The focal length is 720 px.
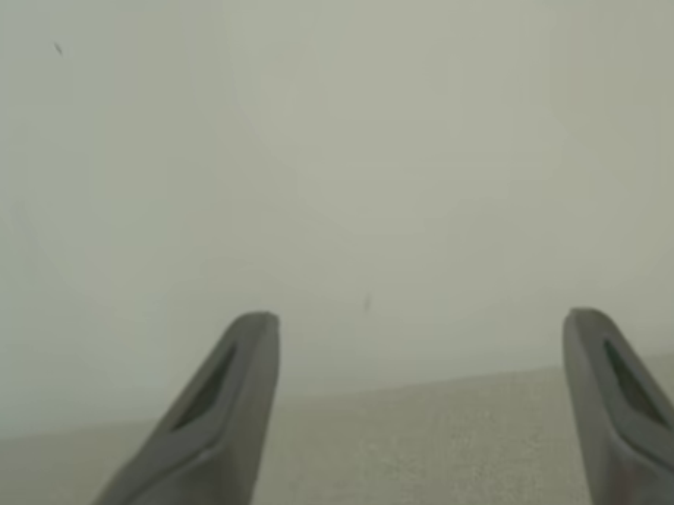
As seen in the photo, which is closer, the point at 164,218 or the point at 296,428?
the point at 296,428

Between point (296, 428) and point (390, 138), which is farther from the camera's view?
point (390, 138)

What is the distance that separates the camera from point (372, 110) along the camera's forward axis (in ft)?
1.72

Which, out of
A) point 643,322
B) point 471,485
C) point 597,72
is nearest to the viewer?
point 471,485

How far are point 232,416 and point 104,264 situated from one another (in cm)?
55.8

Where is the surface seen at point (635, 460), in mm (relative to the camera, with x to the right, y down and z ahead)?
(34, 24, 78)

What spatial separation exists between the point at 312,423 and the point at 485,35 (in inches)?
11.12

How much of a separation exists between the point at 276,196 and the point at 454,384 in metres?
0.22

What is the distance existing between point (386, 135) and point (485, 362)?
20.1 centimetres

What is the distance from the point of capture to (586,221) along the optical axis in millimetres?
517

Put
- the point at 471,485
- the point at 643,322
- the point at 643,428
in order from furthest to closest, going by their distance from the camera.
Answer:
the point at 643,322
the point at 471,485
the point at 643,428

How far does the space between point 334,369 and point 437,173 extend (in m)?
0.19

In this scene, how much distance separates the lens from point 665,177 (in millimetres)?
492

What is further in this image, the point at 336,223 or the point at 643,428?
the point at 336,223

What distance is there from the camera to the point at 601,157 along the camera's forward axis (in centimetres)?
49.8

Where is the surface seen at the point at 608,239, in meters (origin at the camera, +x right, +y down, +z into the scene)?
(0.204, -0.010, 0.518)

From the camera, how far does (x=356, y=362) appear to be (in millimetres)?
603

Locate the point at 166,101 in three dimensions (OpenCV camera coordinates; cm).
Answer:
(-12.5, -11.2, 55.8)

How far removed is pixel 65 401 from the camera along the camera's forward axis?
68.1cm

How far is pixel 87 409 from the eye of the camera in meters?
0.68

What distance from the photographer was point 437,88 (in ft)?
1.67

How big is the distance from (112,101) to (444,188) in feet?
0.84

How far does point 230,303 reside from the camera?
0.61m
